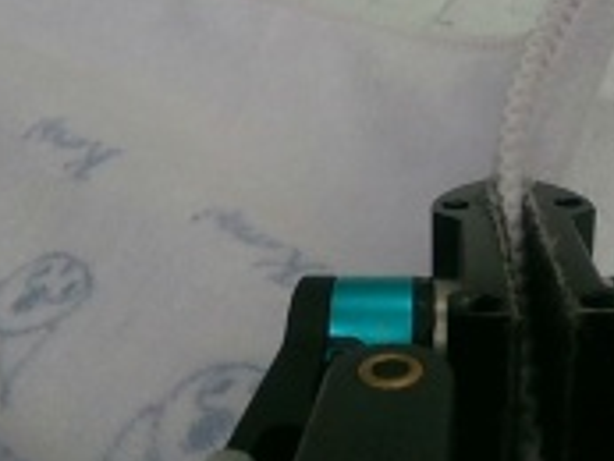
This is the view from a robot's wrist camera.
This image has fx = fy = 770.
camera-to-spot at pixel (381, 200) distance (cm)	16.7
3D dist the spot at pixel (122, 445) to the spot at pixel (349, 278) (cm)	6.8
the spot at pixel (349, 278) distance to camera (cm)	8.8
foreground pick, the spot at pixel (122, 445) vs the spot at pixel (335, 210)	spot at pixel (122, 445)
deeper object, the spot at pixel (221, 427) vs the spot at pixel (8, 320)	spot at pixel (8, 320)
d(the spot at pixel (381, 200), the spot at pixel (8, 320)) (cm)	7.9
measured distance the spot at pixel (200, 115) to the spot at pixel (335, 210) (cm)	4.7
